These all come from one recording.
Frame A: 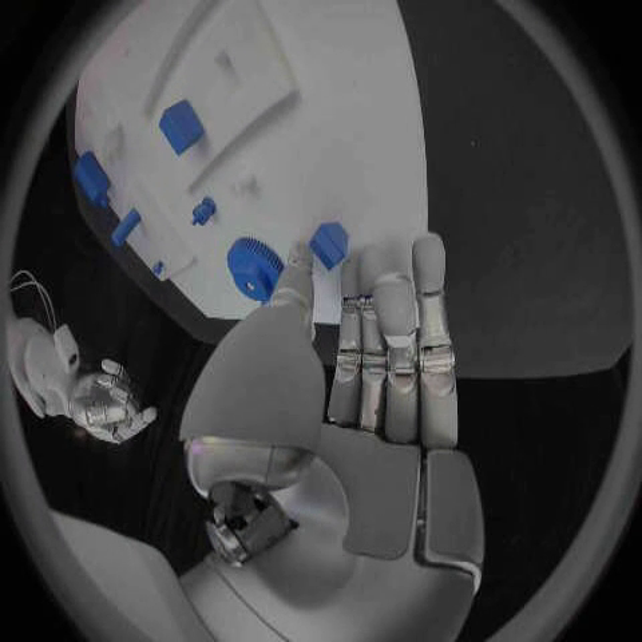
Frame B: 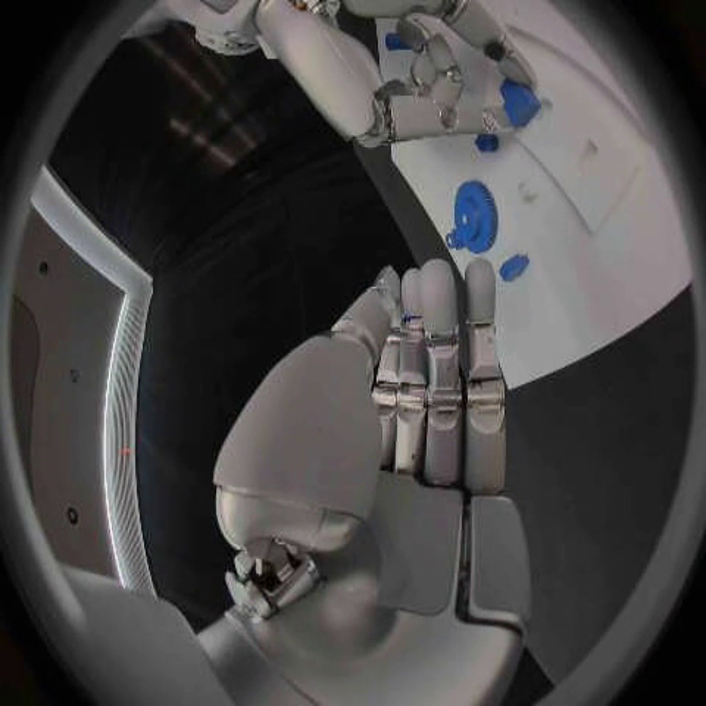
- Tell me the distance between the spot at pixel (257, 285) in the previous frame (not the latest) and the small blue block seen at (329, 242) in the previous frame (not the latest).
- About 0.076 m
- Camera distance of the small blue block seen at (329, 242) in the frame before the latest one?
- About 0.116 m
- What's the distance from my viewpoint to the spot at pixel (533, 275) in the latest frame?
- About 0.127 m
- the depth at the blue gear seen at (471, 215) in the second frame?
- About 0.159 m
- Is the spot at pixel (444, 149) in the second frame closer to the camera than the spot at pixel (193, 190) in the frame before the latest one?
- No
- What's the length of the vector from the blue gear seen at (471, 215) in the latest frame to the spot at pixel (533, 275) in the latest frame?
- About 0.074 m
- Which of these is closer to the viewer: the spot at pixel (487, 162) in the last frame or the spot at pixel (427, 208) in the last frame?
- The spot at pixel (487, 162) in the last frame
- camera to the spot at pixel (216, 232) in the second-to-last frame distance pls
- About 0.149 m
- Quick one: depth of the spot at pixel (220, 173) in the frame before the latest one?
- About 0.104 m
